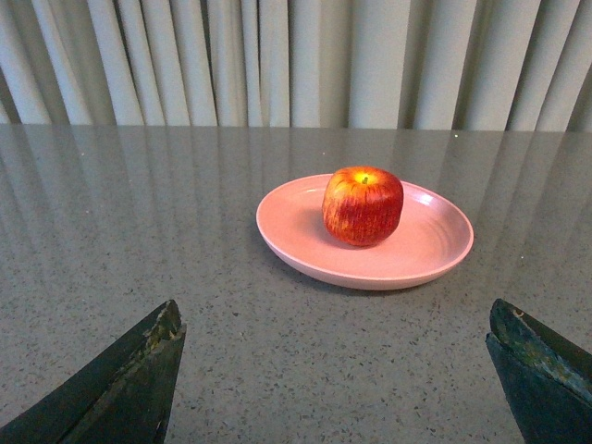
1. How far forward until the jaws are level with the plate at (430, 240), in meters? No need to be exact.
0.21 m.
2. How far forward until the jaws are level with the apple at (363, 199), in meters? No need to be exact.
0.19 m.
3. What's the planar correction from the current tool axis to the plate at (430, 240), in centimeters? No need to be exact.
12 cm right; 11 cm down.
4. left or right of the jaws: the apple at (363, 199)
Right.
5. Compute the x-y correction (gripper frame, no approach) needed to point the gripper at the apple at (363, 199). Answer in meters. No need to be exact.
0.05 m right; 0.06 m down.
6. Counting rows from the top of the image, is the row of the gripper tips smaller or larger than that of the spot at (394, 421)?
Smaller.
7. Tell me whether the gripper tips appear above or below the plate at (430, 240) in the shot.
Below.
